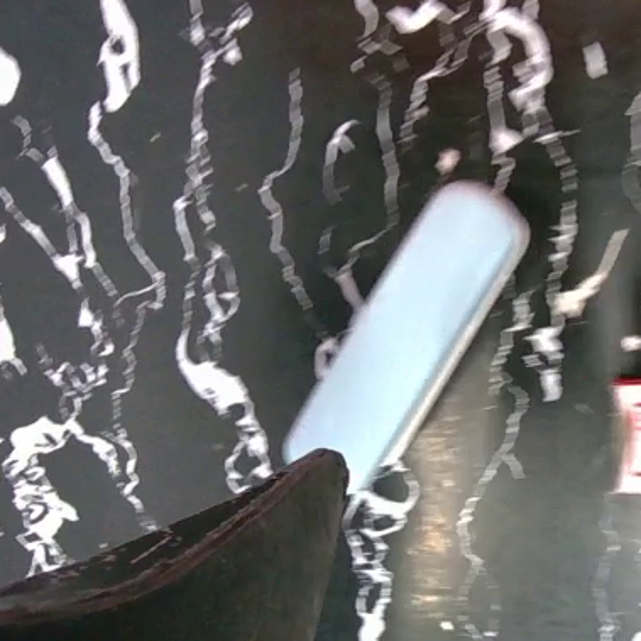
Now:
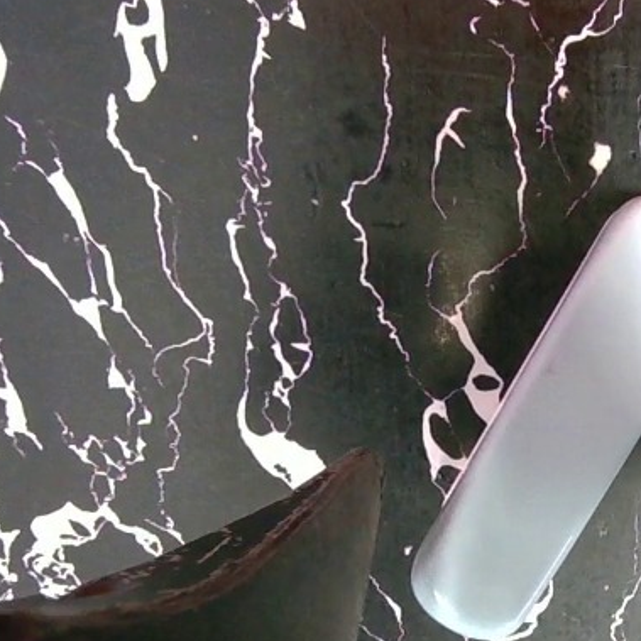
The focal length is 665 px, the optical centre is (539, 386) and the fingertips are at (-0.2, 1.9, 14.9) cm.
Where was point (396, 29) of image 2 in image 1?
[304, 65]
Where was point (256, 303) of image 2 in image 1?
[198, 261]
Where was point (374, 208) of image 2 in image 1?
[286, 193]
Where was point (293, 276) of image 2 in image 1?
[228, 241]
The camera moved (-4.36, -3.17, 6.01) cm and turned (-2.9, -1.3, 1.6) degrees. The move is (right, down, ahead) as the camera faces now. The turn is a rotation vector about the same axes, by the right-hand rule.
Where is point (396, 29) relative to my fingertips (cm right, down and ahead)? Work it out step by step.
Same point in image 1: (304, 65)
Lens distortion: small
With the camera's turn undone = (304, 65) rotated by (2.9, 1.3, -1.6) degrees = (306, 32)
Disparity in x = 306 - 396 = -90 px
Pixels from centre = 306 - 539 = -233 px
Depth = (focal length × move right - pixels from centre × move ahead) / disparity = (665 × (-4.36) - (-233) × 6.01) / (-90) = (-2899.4 - (-1400.33)) / (-90) = -1499.07 / (-90) = 16.7 cm
Right of the camera = (x - centre x) × depth / focal length = (396 - 539) × 16.7 / 665 = -3.6 cm
Down from the camera = (y - centre y) × depth / focal length = (29 - 386) × 16.7 / 665 = -9.0 cm
Offset = (right, down, depth) - fingertips = (-3.6, -9.0, 16.7) - (-0.2, 1.9, 14.9) = (-3.4, -10.9, 1.8) cm
If I closed now, would that point be between the fingertips? no
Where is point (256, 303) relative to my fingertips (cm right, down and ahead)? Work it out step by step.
Same point in image 1: (198, 261)
Lens distortion: small
With the camera's turn undone = (198, 261) rotated by (2.9, 1.3, -1.6) degrees = (210, 237)
Disparity in y = 237 - 303 = -66 px
Pixels from centre = 237 - 386 = -149 px
Depth = (focal length × move down - pixels from centre × move ahead) / disparity = (665 × (-3.17) - (-149) × 6.01) / (-66) = (-2108.05 - (-895.49)) / (-66) = -1212.56 / (-66) = 18.4 cm
Right of the camera = (x - centre x) × depth / focal length = (256 - 539) × 18.4 / 665 = -7.8 cm
Down from the camera = (y - centre y) × depth / focal length = (303 - 386) × 18.4 / 665 = -2.3 cm
Offset = (right, down, depth) - fingertips = (-7.8, -2.3, 18.4) - (-0.2, 1.9, 14.9) = (-7.6, -4.2, 3.5) cm
If I closed now, would that point be between the fingertips? no
